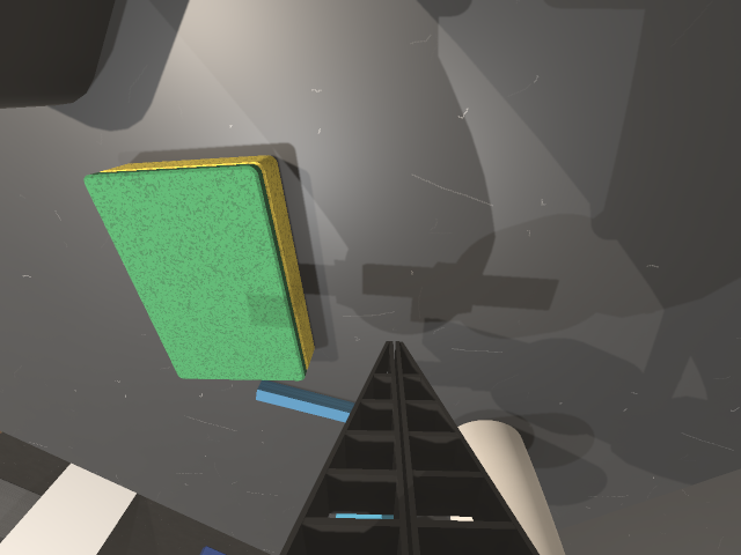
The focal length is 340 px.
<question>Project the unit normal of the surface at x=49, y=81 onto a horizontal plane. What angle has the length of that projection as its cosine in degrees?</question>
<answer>0°.</answer>
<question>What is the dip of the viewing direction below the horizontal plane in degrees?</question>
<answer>60°.</answer>
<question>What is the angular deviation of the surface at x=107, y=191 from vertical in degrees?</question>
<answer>90°.</answer>
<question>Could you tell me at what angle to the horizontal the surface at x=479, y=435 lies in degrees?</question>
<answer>86°.</answer>
